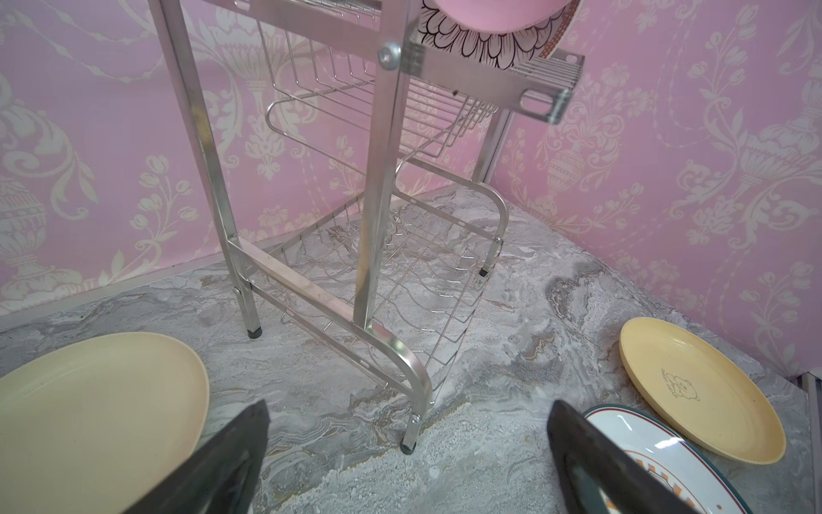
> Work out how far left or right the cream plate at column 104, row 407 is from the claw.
29.5 cm to the left or so.
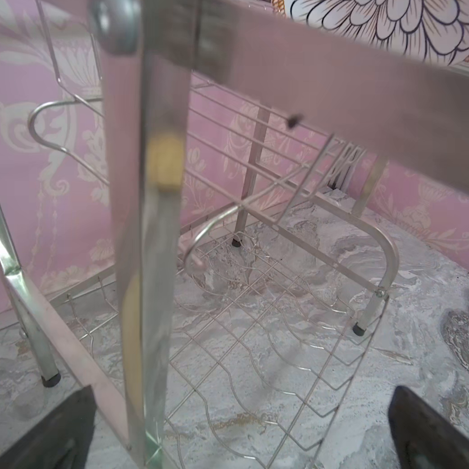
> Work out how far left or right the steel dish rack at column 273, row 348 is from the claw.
4.4 cm to the right or so.
